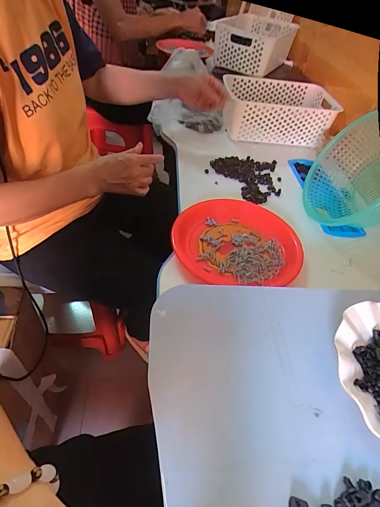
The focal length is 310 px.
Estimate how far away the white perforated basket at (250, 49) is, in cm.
96.1
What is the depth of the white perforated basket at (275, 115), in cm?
86.6
